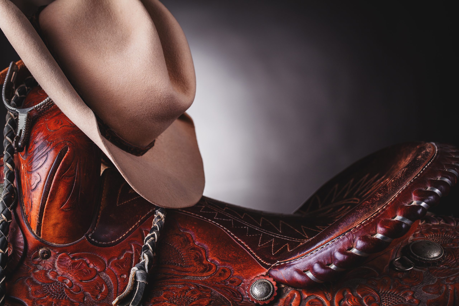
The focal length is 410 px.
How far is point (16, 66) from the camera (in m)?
0.453
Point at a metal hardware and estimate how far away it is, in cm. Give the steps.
Pixel: (425, 252)
Edges: (408, 249), (443, 256)
Apparent span = sqrt((443 - 408)^2 + (256 - 249)^2) = 36 px
True span: about 4.0 cm
Depth = focal length * true span / apparent span = 410 * 4.0 / 36 = 45.6 cm
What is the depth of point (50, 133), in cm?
41.2
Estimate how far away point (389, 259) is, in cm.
45.0
